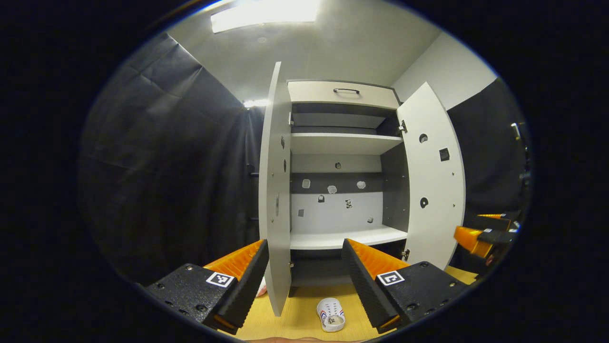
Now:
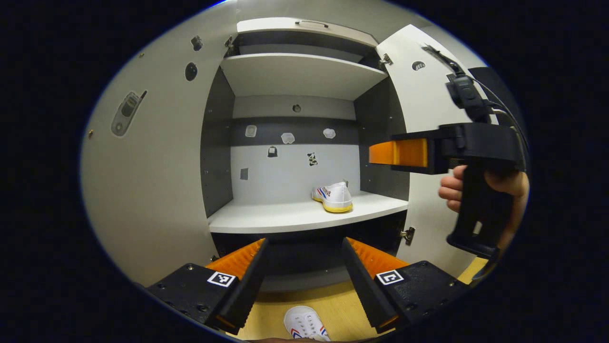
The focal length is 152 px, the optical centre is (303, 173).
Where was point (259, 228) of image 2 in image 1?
[317, 248]
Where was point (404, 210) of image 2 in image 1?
[404, 238]
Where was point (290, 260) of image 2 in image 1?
[328, 270]
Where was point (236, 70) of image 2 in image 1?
[295, 140]
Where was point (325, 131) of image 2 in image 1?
[358, 183]
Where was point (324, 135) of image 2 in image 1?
[357, 186]
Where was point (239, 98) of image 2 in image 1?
[295, 155]
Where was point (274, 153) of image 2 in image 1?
[322, 200]
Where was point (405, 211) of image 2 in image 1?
[405, 239]
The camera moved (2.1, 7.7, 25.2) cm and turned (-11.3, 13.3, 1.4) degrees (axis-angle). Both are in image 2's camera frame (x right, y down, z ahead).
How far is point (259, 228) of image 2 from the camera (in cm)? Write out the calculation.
In image 1: (317, 248)
Lens distortion: too large to triangulate
Depth ≈ 24.8 cm
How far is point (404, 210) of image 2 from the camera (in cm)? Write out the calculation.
In image 1: (404, 238)
Lens distortion: too large to triangulate
Depth ≈ 34.5 cm
